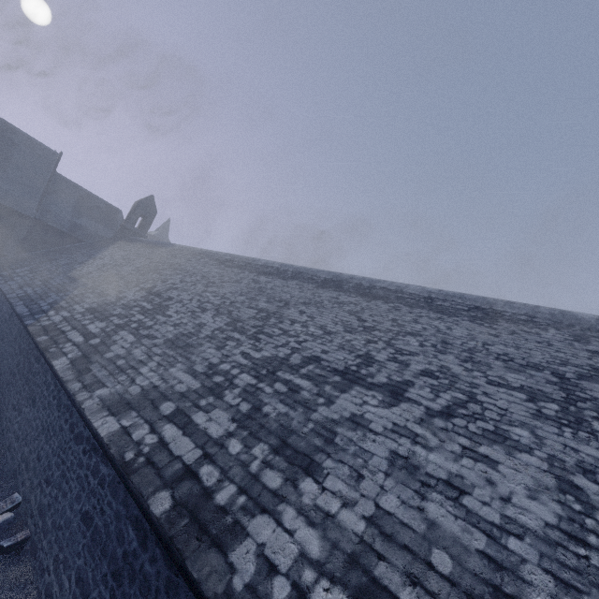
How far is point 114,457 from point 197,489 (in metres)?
1.66

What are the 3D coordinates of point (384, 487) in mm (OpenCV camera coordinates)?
(1123, 2488, 3971)

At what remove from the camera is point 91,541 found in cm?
469

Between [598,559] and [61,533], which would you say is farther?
[61,533]

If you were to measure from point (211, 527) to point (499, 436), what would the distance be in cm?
426

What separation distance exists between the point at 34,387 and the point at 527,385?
467 inches

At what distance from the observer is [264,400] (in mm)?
5727

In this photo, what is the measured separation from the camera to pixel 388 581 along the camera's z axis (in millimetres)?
3084

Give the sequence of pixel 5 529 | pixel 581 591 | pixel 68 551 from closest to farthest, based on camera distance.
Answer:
1. pixel 581 591
2. pixel 68 551
3. pixel 5 529

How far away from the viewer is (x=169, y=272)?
48.1ft

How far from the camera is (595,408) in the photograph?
16.0 feet

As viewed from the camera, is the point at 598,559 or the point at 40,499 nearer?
the point at 598,559

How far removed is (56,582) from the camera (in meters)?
4.79

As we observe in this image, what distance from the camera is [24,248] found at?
75.6 ft

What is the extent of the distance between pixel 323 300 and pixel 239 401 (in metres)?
5.28

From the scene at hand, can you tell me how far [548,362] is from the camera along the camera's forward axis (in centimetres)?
609

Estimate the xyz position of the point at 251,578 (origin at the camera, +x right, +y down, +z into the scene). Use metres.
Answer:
(-0.52, 3.00, 3.21)

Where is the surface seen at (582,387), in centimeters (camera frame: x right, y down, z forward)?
(504, 158, 534)

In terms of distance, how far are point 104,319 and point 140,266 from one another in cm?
697

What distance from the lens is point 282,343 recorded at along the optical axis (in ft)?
25.3

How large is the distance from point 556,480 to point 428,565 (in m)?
2.09

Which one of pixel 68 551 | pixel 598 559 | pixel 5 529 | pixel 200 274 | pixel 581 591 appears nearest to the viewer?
pixel 581 591

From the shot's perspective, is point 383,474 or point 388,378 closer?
point 383,474
